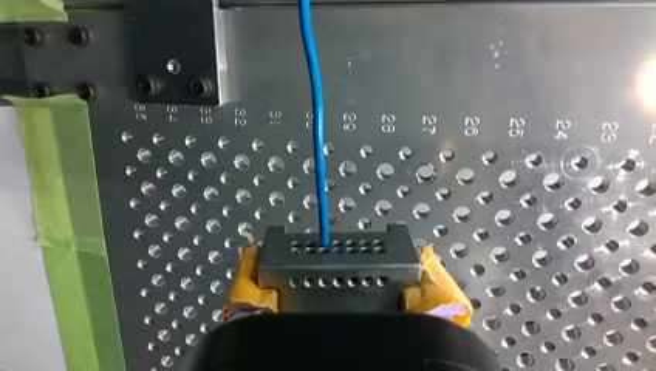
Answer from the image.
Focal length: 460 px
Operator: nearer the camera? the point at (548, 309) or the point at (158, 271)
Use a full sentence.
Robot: Measured from the camera, the closer of the point at (548, 309) and the point at (158, 271) is the point at (548, 309).
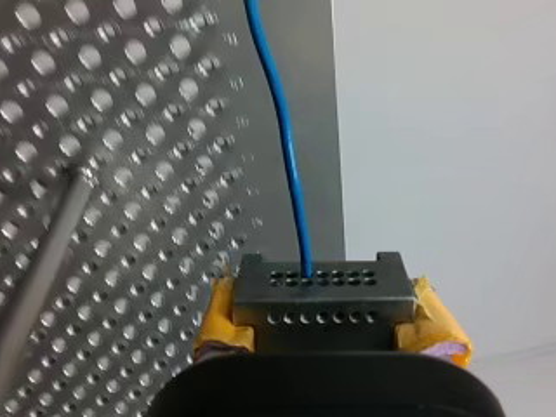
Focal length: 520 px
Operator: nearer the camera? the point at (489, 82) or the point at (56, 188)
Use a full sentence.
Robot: Measured from the camera, the closer of the point at (489, 82) and the point at (56, 188) is the point at (56, 188).
